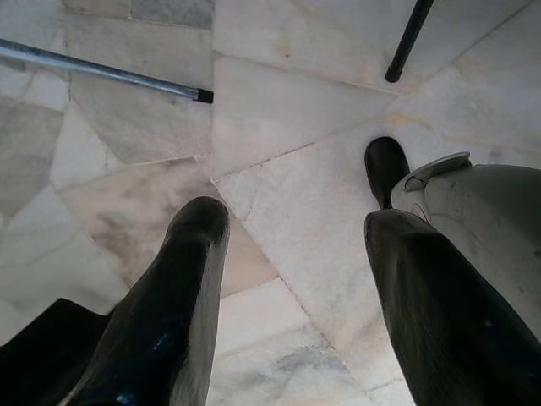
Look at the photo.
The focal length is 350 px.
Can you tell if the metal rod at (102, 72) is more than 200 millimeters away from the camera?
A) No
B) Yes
B)
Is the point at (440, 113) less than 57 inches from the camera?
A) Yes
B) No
A)
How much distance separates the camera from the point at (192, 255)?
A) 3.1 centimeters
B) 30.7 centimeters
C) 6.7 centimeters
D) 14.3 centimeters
C)
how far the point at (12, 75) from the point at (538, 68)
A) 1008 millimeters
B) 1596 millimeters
A)
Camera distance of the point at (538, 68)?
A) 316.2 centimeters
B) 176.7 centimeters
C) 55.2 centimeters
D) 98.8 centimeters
C)
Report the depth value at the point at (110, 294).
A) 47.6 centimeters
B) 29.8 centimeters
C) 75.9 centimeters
C)
